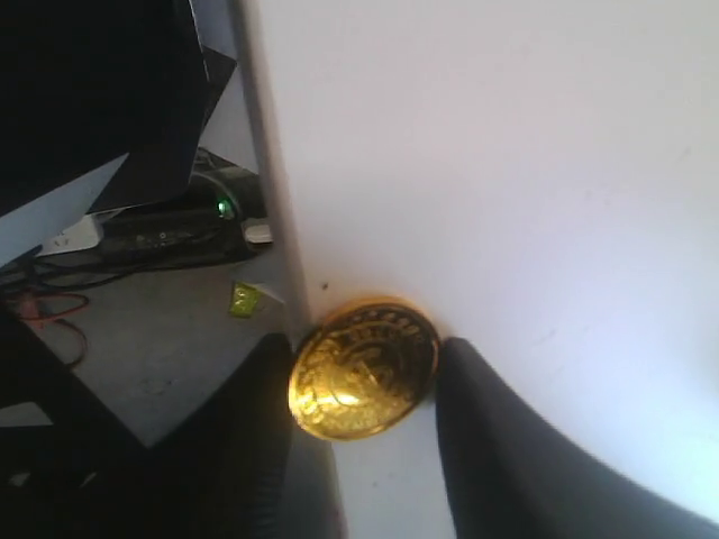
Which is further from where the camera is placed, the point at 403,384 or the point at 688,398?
the point at 688,398

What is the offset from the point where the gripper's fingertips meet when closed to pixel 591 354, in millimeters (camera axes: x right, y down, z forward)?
(55, -7, 14)

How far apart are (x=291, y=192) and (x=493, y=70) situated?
1.66 inches

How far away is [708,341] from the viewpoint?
0.14 meters

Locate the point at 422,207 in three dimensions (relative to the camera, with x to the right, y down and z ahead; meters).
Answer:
(0.012, -0.007, 0.106)

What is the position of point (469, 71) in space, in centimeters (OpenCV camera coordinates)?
(2.0, -3.1, 9.8)

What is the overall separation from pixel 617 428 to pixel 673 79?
0.293 ft

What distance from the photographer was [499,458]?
0.07 meters

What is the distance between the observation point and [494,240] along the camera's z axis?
0.373 ft

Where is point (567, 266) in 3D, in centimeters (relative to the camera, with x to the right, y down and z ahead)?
(4.6, 0.5, 12.2)

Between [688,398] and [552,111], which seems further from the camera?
[688,398]

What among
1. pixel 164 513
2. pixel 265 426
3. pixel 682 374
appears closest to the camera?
pixel 164 513

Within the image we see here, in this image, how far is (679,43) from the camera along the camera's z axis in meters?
0.11

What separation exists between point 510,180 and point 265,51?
0.172 feet

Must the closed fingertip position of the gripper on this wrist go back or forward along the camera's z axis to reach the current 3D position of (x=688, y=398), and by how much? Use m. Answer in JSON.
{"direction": "forward", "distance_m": 0.031}

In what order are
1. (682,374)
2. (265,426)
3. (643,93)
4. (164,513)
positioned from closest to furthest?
(164,513) < (265,426) < (643,93) < (682,374)

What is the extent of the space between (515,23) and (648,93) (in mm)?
34

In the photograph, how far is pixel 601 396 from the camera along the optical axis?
0.14m

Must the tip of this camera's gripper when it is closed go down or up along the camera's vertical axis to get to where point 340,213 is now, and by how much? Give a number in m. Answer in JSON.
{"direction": "up", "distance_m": 0.039}

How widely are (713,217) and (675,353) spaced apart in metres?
0.04

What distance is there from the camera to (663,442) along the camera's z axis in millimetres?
156

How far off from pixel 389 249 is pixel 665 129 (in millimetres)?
63

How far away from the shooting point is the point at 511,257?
116mm

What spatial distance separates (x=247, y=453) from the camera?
0.08 meters

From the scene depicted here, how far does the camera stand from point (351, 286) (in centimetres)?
10.8

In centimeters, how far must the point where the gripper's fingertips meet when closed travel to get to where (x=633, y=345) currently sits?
6.9
